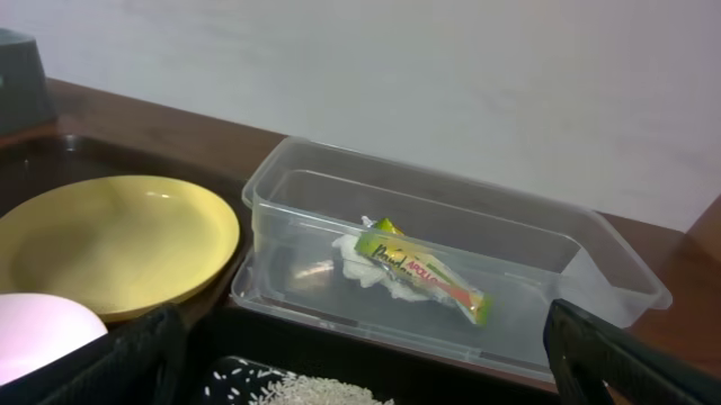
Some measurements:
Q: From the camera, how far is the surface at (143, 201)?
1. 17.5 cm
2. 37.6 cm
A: 2.
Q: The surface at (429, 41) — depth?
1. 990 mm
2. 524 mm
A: 2.
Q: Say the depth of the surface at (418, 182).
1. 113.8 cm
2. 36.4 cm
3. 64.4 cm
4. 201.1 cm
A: 2.
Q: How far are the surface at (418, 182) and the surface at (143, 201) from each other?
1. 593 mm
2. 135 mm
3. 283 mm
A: 3.
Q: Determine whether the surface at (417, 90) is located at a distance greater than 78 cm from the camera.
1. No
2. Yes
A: 1.
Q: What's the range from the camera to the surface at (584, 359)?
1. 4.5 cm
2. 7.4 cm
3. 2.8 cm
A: 2.
